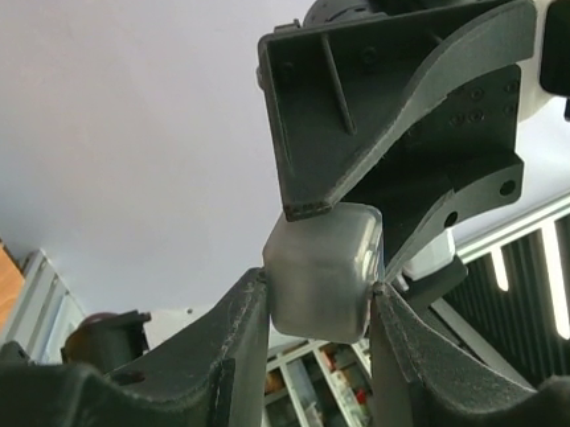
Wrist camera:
**Determine the additional camera distance of pixel <456, 16> over pixel <425, 370>. (Unit: mm)**
99 mm.

**What distance separates pixel <279, 241> from the camera? (Unit: mm)**
131 mm.

**How far back from the lens is pixel <361, 13>? (Unit: mm)**
That's 248 mm.

**Estimate how far from the lens pixel <16, 159> is. (Unit: mm)**
Around 695 mm.

**Looking at this photo, what's the depth of pixel <520, 232>? (Unit: mm)**
Roughly 924 mm.

